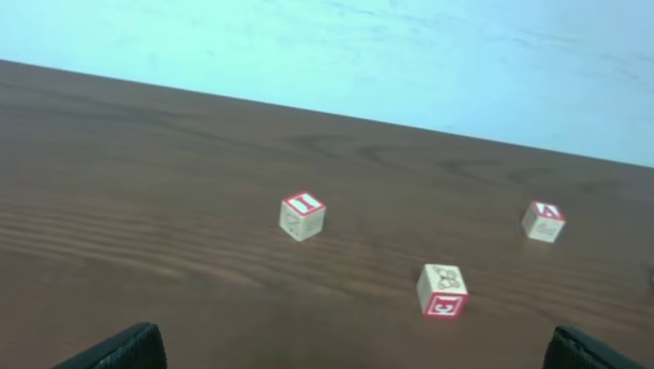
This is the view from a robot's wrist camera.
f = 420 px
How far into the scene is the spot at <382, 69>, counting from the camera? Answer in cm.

62.8 cm

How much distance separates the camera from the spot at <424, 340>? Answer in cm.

31.2 cm

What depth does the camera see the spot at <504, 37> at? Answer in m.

0.594 m

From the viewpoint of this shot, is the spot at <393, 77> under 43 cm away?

no

